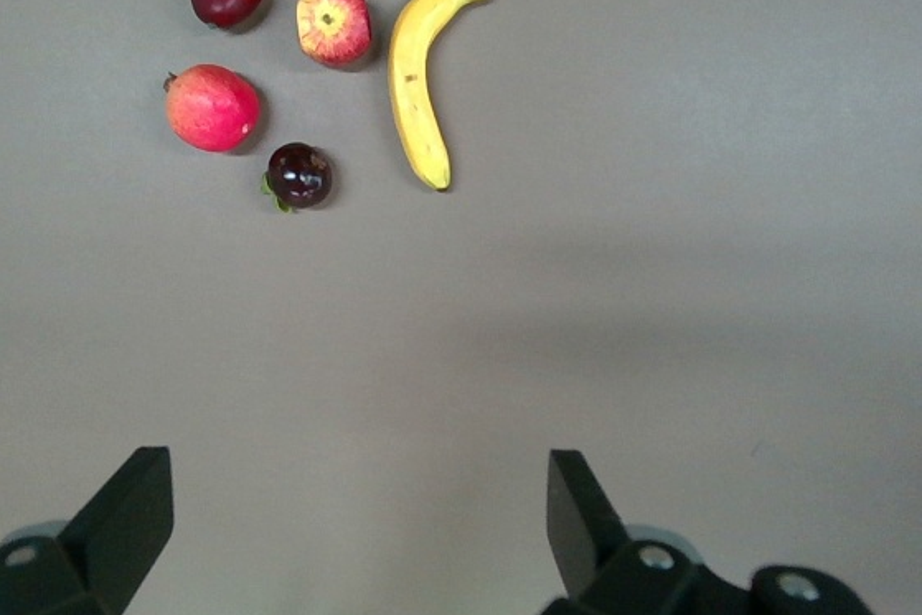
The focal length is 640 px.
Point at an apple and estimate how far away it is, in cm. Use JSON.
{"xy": [330, 10], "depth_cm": 54.5}
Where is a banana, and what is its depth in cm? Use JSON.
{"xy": [429, 12], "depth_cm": 57.0}
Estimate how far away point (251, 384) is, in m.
0.66
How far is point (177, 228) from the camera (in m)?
0.64
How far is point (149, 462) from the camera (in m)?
0.14
